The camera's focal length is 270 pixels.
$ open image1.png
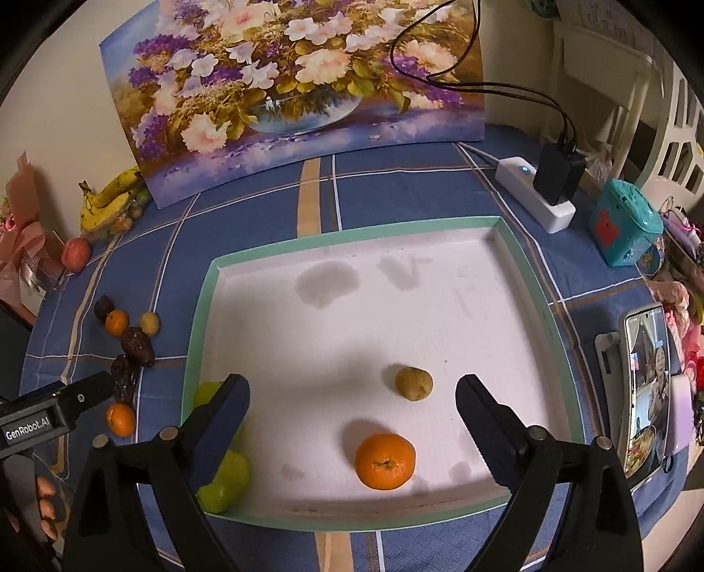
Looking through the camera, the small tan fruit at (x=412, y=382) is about 17.0 cm away.
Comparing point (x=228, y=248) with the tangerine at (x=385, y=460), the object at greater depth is point (x=228, y=248).
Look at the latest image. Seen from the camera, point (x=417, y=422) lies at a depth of 17.3 cm.
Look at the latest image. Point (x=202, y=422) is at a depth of 7.1 cm.
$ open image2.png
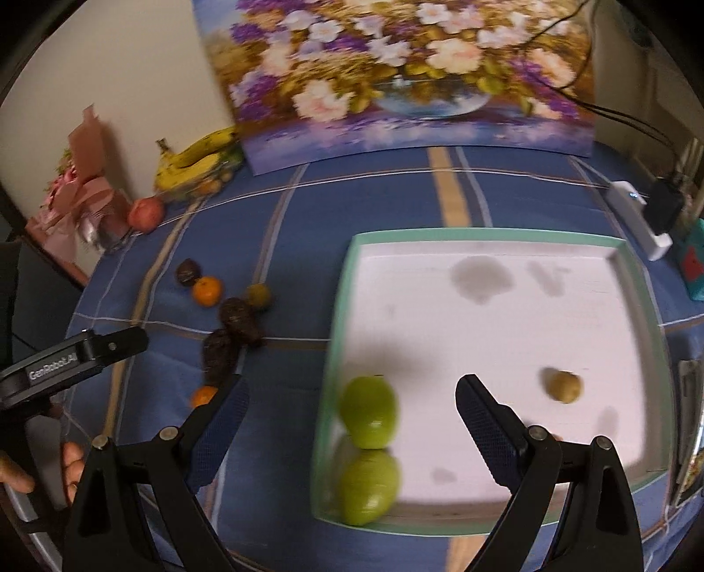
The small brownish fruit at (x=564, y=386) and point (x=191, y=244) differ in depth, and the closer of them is the small brownish fruit at (x=564, y=386).
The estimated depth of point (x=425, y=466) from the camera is 15.6 cm.
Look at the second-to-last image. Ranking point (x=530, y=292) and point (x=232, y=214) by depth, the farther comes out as point (x=232, y=214).
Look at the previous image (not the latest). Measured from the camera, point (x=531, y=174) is 25.5 cm away.
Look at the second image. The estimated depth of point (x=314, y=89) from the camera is 29.7 cm.
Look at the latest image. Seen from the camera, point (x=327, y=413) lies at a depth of 17.2 cm.
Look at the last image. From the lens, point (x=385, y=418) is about 15.3 cm away.
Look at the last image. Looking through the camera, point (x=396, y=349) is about 20.5 cm away.
